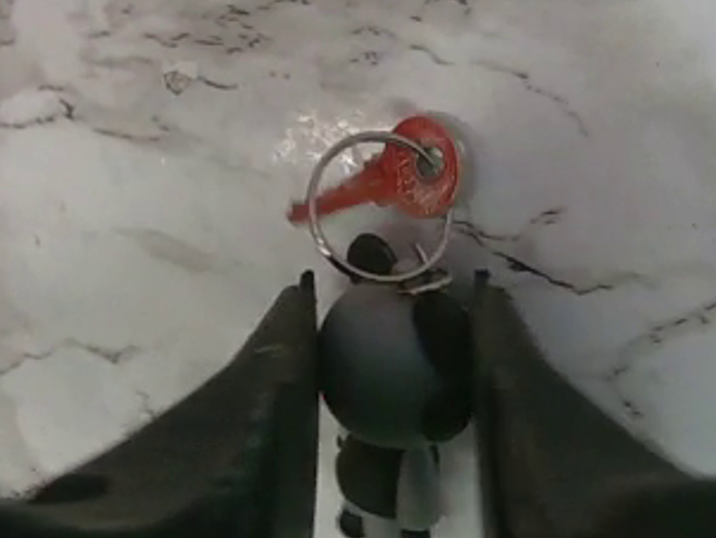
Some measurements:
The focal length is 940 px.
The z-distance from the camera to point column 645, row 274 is 14 centimetres.
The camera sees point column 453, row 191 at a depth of 14 centimetres.
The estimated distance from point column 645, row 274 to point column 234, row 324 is 8 centimetres.
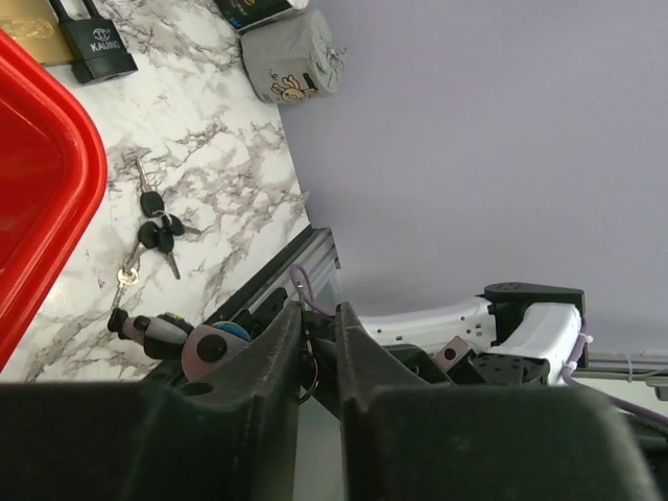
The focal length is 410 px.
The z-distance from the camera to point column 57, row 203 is 12 centimetres.
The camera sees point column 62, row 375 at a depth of 34 centimetres.
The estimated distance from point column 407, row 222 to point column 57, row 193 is 66 centimetres.
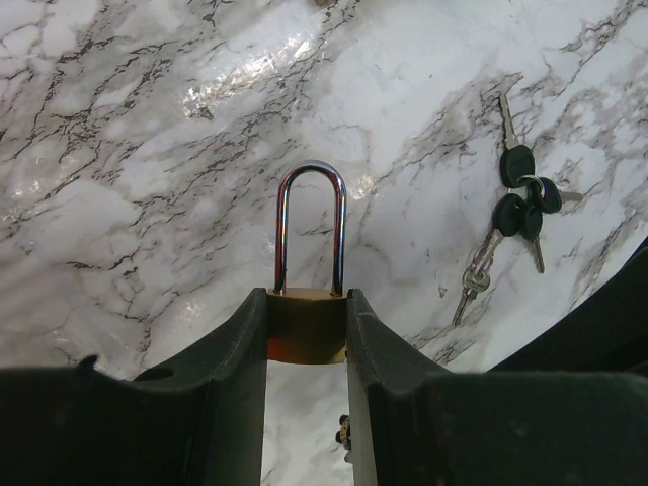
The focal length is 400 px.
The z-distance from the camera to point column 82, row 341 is 19 centimetres.
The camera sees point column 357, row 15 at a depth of 21 centimetres.
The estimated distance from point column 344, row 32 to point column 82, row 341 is 20 centimetres.
